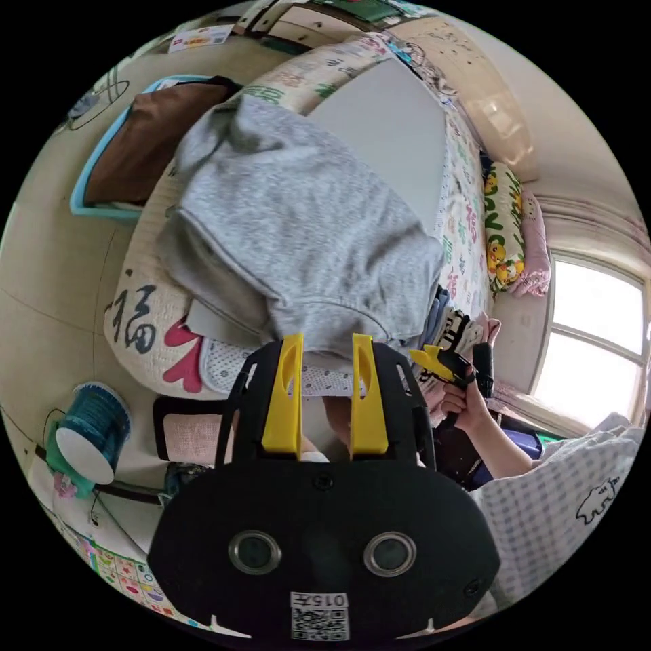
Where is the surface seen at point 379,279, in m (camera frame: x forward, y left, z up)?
(0.330, -0.095, 0.096)

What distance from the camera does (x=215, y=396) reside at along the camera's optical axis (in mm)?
258

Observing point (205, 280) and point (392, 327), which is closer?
point (205, 280)

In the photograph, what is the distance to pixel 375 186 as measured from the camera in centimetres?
29.9

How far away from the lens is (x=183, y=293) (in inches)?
7.71

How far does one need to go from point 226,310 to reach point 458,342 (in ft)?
2.01

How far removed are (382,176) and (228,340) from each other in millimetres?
445

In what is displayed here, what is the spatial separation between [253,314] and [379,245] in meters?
0.25

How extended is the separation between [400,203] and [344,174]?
15.8cm

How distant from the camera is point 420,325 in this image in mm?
430

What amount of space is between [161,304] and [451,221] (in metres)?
0.89

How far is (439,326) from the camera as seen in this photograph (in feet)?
1.76

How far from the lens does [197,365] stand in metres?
0.23

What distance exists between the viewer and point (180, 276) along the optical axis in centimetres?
18.8

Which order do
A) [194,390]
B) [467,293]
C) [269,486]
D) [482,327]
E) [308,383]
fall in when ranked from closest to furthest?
[269,486]
[194,390]
[308,383]
[482,327]
[467,293]

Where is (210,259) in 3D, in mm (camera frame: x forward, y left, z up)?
(195, 141, 87)

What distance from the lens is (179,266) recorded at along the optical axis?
18.5cm

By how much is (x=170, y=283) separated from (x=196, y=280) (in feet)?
0.12

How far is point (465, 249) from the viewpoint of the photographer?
2.309ft

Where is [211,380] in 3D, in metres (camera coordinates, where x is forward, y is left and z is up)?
(0.235, 0.162, -0.069)

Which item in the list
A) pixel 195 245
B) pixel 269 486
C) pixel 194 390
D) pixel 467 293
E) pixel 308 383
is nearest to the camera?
pixel 269 486

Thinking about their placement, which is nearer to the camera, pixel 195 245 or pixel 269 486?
pixel 269 486
